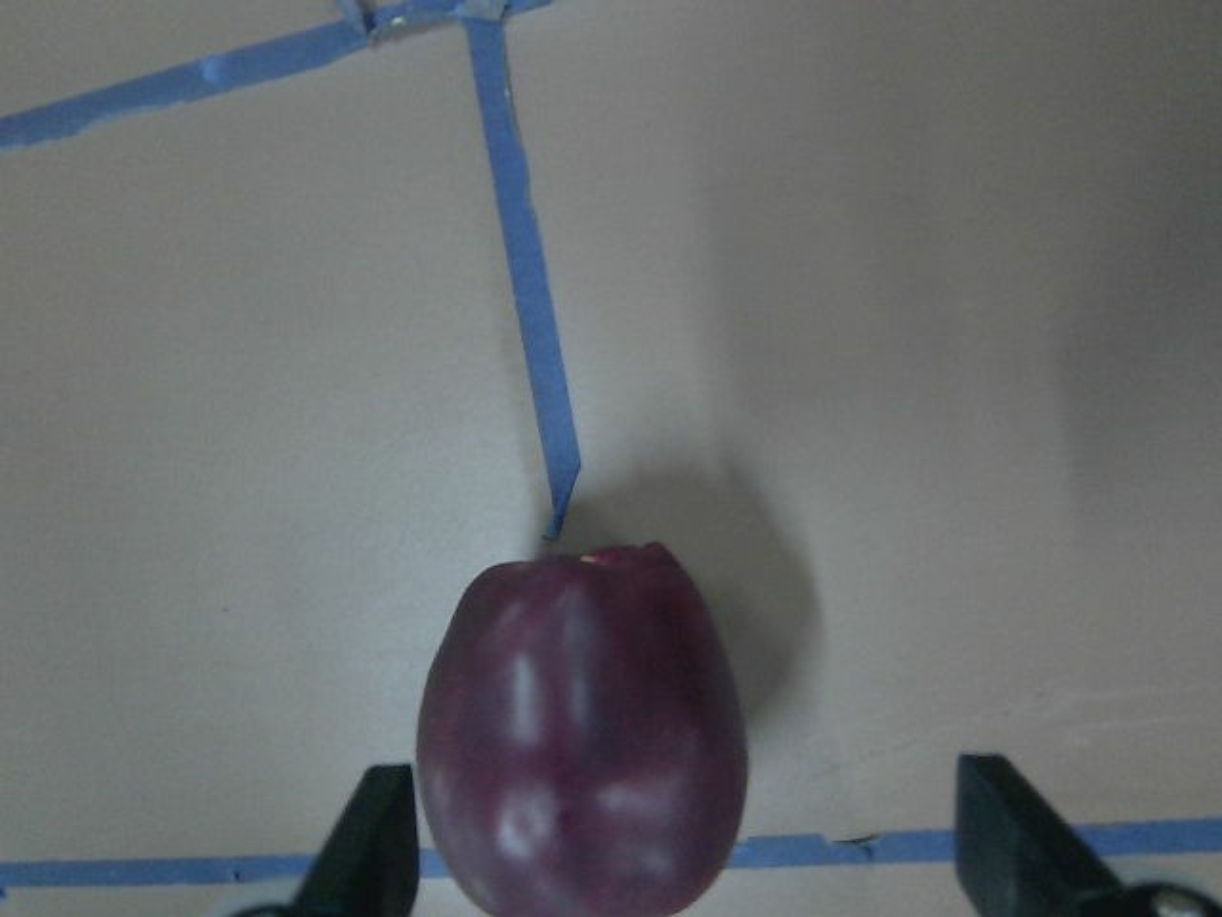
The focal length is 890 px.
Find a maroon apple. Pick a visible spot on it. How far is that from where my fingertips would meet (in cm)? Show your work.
Where the fingertips would meet: at (681, 781), depth: about 16.0 cm
Maroon apple: at (583, 740), depth: about 19.2 cm
Ahead = object depth - fingertip depth = 19.2 - 16.0 = 3.2 cm
Right of the fingertips: about -1.9 cm
Down from the fingertips: about 0.3 cm
Total distance = sqrt(ahead^2 + right^2 + down^2) = sqrt(3.2^2 + (-1.9)^2 + 0.3^2) = 3.7 cm
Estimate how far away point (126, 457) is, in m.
0.267
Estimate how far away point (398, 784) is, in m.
0.138
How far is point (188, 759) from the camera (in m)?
0.286
